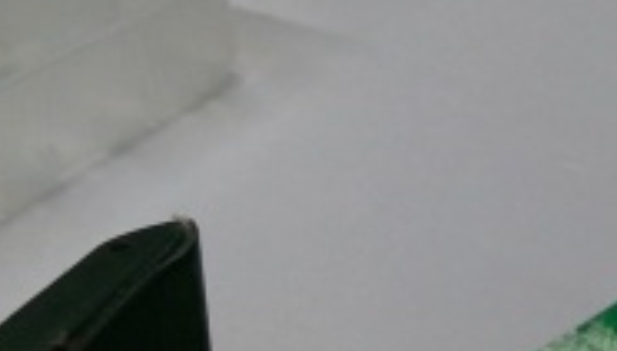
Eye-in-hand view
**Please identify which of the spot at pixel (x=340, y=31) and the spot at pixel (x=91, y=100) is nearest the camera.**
spot at pixel (x=91, y=100)

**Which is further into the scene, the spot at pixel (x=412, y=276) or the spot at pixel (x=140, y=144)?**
spot at pixel (x=140, y=144)

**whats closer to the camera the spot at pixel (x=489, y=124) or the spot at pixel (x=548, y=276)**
spot at pixel (x=548, y=276)

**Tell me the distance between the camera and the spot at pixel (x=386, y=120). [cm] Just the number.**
31.4

